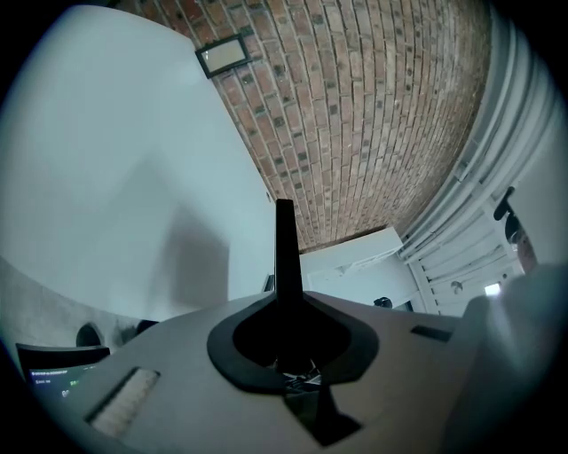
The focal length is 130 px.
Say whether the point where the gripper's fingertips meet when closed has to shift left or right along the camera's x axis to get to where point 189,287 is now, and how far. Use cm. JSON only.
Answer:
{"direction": "left", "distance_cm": 12.1}

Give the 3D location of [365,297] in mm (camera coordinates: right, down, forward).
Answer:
(1399, 1306, 2028)

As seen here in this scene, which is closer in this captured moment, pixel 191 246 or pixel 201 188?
pixel 191 246

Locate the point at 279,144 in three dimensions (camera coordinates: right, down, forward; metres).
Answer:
(-0.035, -0.362, 0.553)

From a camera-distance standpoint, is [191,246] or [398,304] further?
[398,304]

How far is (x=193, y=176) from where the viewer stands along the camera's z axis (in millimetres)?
179

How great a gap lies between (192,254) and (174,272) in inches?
1.37

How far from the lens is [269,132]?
19.58 inches

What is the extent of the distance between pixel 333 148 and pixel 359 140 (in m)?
0.153

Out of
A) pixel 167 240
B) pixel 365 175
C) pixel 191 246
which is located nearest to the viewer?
pixel 167 240

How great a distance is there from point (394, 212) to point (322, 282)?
1.627m

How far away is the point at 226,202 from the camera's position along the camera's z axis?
0.267 metres

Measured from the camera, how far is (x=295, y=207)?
3.046ft

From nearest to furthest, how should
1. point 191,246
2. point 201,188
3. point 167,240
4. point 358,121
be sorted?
point 167,240 → point 191,246 → point 201,188 → point 358,121

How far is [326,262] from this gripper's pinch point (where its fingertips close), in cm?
141.6

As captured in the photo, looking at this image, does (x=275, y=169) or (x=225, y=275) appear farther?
(x=275, y=169)

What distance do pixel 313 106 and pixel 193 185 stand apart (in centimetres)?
54.9

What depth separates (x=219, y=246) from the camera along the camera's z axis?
0.207 meters

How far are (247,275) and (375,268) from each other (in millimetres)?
2727

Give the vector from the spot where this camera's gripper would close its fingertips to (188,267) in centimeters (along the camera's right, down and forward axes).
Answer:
(-12.6, -0.2, 2.6)

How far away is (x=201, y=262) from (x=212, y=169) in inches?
7.21

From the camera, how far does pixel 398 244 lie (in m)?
1.294

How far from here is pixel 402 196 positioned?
41.03 inches

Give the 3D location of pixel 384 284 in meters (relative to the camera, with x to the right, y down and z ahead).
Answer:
(1.829, 1.117, 2.064)

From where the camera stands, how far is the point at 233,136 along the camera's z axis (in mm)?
403

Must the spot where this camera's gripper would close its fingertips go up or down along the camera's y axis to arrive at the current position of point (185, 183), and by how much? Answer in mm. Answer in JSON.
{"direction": "up", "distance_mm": 111}

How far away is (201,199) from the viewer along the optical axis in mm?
188
